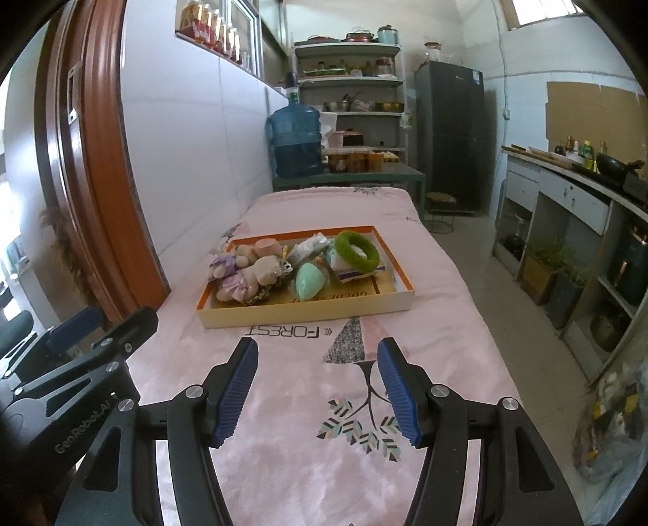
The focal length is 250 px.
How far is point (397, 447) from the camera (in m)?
0.179
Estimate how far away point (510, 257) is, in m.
1.236
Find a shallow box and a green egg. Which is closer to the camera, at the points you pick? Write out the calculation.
Shallow box: pixel (307, 309), depth ≈ 31.8 cm
Green egg: pixel (309, 279), depth ≈ 35.0 cm
Compare the depths: 31.8 < 35.0
Closer to the camera: shallow box
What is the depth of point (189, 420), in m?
0.060
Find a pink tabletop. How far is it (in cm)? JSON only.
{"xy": [283, 465], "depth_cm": 17.2}
